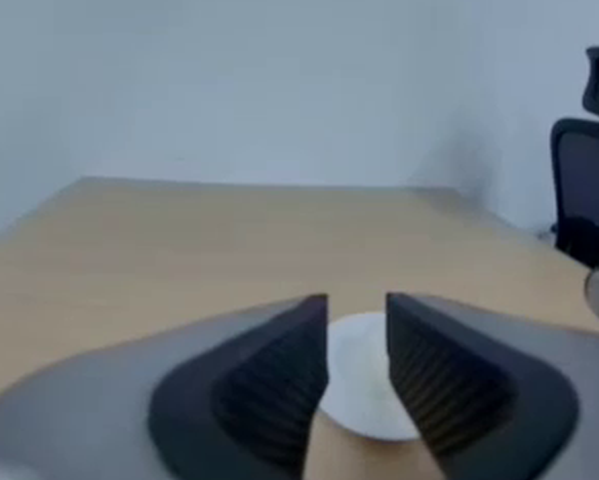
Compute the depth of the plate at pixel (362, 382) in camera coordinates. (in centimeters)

about 28.7 centimeters

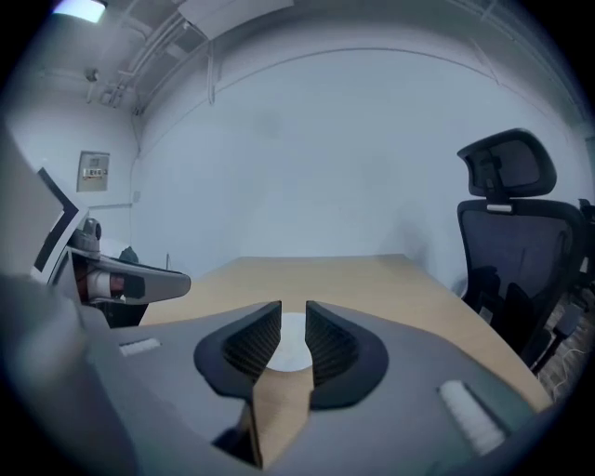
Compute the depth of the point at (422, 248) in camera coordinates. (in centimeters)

about 62.2 centimeters

